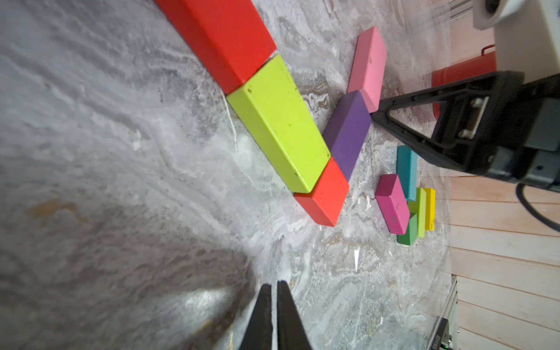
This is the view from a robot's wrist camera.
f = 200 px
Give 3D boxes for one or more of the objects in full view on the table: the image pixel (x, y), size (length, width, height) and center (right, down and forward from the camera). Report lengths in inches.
lime green block: [270, 105], [2.2, 1.1, 0.6], [0.0, -0.8, 4.0] in

